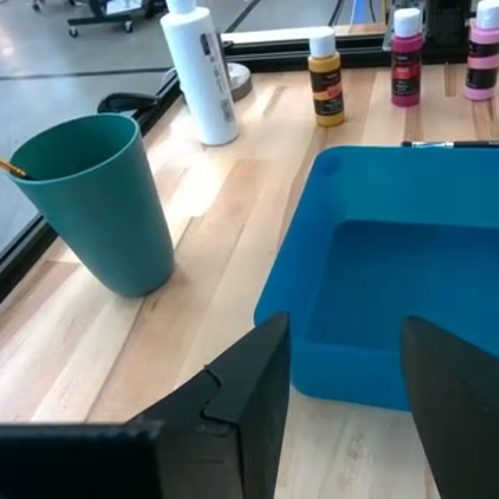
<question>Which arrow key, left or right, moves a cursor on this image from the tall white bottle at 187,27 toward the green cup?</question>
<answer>left</answer>
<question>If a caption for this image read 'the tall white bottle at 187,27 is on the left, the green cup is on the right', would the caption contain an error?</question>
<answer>yes</answer>
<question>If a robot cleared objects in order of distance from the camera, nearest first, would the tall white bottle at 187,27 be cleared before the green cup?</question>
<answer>no</answer>
